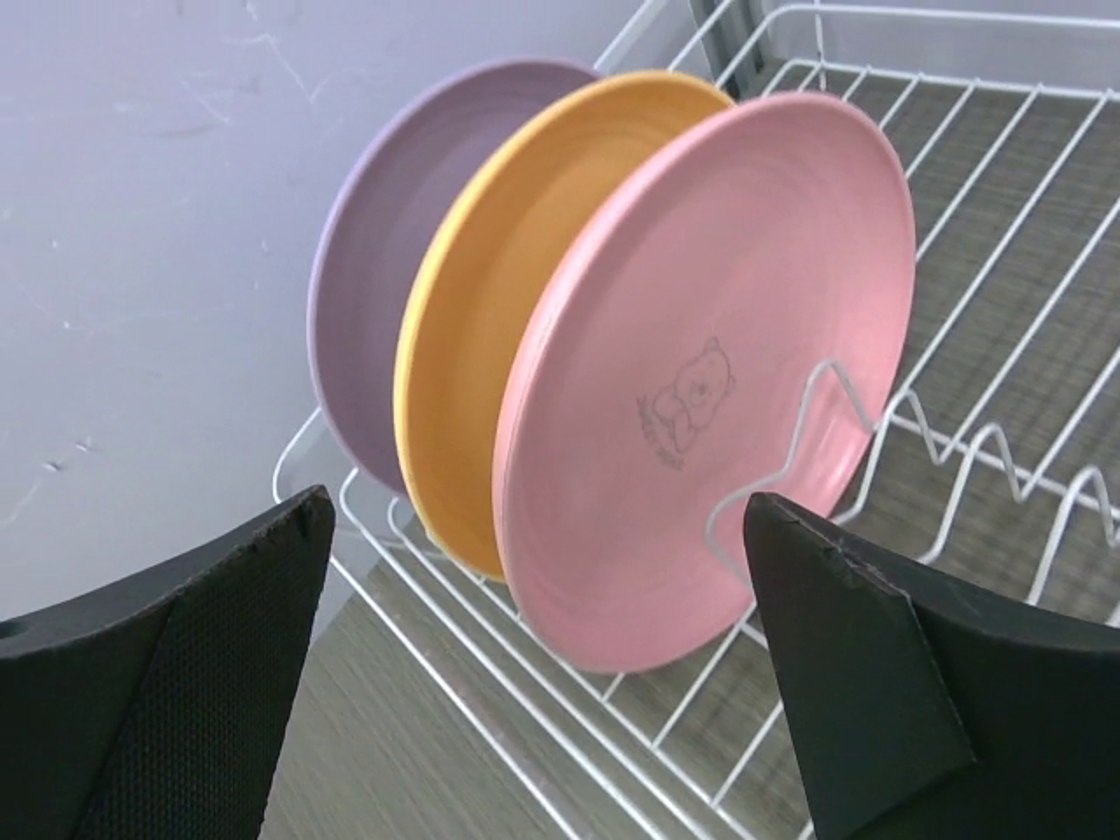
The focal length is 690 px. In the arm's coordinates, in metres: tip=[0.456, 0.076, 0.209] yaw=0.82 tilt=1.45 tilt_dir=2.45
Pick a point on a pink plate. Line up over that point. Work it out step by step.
Pink plate: at (748, 258)
Where the gripper would land: (737, 674)
Offset right in the image ≈ 0.049 m
Offset up in the image ≈ 0.106 m
Image right, in the arm's axes = (cos(yaw), sin(yaw)) = (cos(0.82), sin(0.82)) = (0.682, 0.731)
Image up, in the arm's axes = (-sin(yaw), cos(yaw)) = (-0.731, 0.682)
Move = offset right × image right + offset up × image up = 0.049 × (0.682, 0.731) + 0.106 × (-0.731, 0.682) = (-0.044, 0.108) m
Target = tip + move = (0.456, 0.076) + (-0.044, 0.108) = (0.412, 0.184) m
Length of the move = √((-0.044)² + 0.108²) = 0.117 m
Lined up before moving (within 0.02 m)? 0.117 ≥ 0.02, so no
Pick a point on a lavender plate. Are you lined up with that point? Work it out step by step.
Lavender plate: at (394, 200)
Where the gripper would land: (737, 674)
Offset right in the image ≈ -0.062 m
Offset up in the image ≈ 0.135 m
Image right, in the arm's axes = (cos(yaw), sin(yaw)) = (cos(0.82), sin(0.82)) = (0.682, 0.731)
Image up, in the arm's axes = (-sin(yaw), cos(yaw)) = (-0.731, 0.682)
Move = offset right × image right + offset up × image up = -0.062 × (0.682, 0.731) + 0.135 × (-0.731, 0.682) = (-0.141, 0.047) m
Target = tip + move = (0.456, 0.076) + (-0.141, 0.047) = (0.315, 0.123) m
Length of the move = √((-0.141)² + 0.047²) = 0.149 m
Lined up (within 0.02 m)? 0.149 ≥ 0.02, so no
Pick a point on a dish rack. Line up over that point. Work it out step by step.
Dish rack: at (674, 751)
Where the gripper would land: (737, 674)
Offset right in the image ≈ -0.031 m
Offset up in the image ≈ -0.029 m
Image right, in the arm's axes = (cos(yaw), sin(yaw)) = (cos(0.82), sin(0.82)) = (0.682, 0.731)
Image up, in the arm's axes = (-sin(yaw), cos(yaw)) = (-0.731, 0.682)
Move = offset right × image right + offset up × image up = -0.031 × (0.682, 0.731) + (-0.029) × (-0.731, 0.682) = (0.000, -0.042) m
Target = tip + move = (0.456, 0.076) + (0.000, -0.042) = (0.456, 0.034) m
Length of the move = √(0.000² + (-0.042)²) = 0.042 m
Lined up before moving (within 0.02 m)? 0.042 ≥ 0.02, so no
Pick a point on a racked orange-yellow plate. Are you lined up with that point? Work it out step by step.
Racked orange-yellow plate: at (503, 237)
Where the gripper would land: (737, 674)
Offset right in the image ≈ -0.019 m
Offset up in the image ≈ 0.100 m
Image right, in the arm's axes = (cos(yaw), sin(yaw)) = (cos(0.82), sin(0.82)) = (0.682, 0.731)
Image up, in the arm's axes = (-sin(yaw), cos(yaw)) = (-0.731, 0.682)
Move = offset right × image right + offset up × image up = -0.019 × (0.682, 0.731) + 0.100 × (-0.731, 0.682) = (-0.086, 0.054) m
Target = tip + move = (0.456, 0.076) + (-0.086, 0.054) = (0.370, 0.130) m
Length of the move = √((-0.086)² + 0.054²) = 0.102 m
Lined up (within 0.02 m)? 0.102 ≥ 0.02, so no
